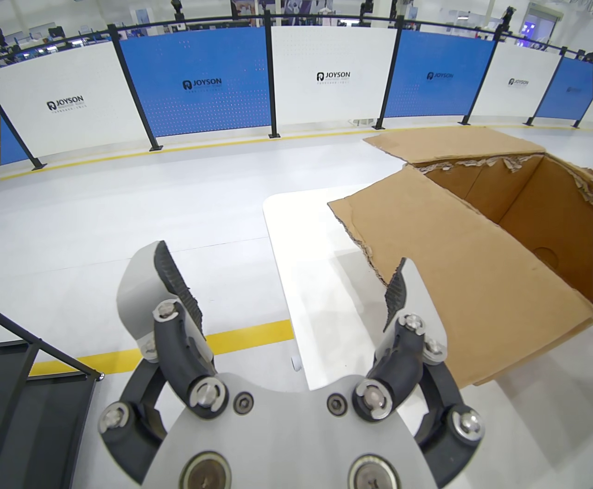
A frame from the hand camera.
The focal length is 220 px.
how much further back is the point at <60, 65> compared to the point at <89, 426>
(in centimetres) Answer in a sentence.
The depth gap between the point at <89, 426> and the farther point at <60, 65> is 109 centimeters.
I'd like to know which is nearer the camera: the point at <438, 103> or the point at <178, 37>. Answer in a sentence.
Between the point at <438, 103> and the point at <178, 37>, the one closer to the camera is the point at <178, 37>.
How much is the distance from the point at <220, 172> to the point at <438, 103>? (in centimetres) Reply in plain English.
Straight-line distance, the point at <220, 172> to the point at <438, 103>: 304 centimeters.
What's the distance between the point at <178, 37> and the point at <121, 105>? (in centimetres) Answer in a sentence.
Taking depth into account, the point at <178, 37> and the point at <121, 105> are 90 centimeters apart.
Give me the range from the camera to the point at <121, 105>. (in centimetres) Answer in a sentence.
From the viewpoint of this photo, the point at <121, 105> is 219 centimeters away.
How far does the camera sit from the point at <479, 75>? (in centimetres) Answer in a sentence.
The point at <479, 75> has a depth from the camera of 266 centimeters.
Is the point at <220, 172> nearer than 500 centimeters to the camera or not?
Yes.
